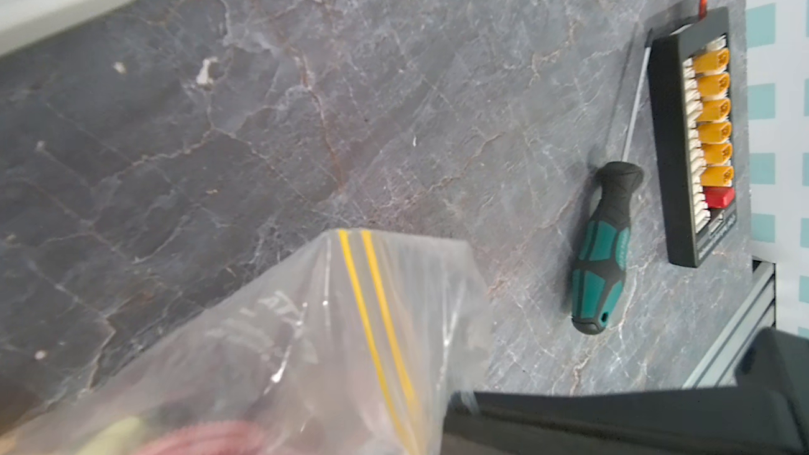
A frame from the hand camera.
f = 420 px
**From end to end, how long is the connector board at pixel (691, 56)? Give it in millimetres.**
141 millimetres

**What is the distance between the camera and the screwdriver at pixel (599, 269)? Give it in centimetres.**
21.4 centimetres

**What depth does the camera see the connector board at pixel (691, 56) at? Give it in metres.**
0.247 metres

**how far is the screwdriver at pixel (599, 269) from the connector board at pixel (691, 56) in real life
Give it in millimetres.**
138 millimetres

